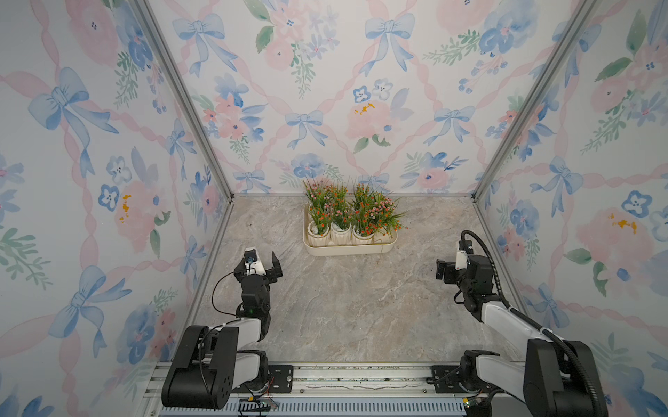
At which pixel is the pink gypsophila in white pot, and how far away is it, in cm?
(318, 194), 100.1 cm
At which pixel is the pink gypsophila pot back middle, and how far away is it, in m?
(341, 226), 1.031 m
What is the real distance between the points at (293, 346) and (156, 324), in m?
0.41
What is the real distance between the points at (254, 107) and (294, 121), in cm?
14.9
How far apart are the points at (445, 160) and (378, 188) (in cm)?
31.7
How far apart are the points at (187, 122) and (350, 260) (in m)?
0.79
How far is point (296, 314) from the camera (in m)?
0.88
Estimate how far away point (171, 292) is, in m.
0.85
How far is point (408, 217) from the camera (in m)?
1.16
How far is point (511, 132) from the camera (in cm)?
99.0
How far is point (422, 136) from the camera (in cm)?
103.7
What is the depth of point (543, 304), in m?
0.87
